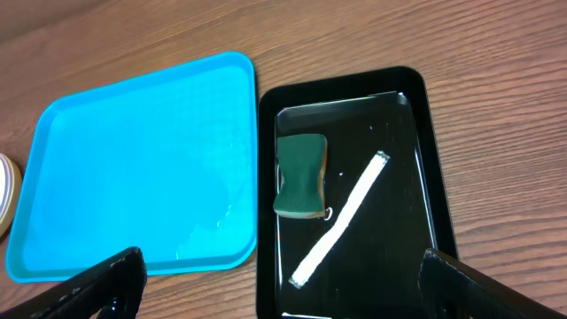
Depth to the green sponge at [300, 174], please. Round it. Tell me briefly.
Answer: Looks like 32cm.
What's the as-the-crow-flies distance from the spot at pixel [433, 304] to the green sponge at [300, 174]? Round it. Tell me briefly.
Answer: That's roughly 24cm.
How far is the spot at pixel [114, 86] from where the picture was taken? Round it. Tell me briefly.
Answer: It's roughly 48cm from the lens.
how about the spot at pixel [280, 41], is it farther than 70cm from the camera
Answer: no
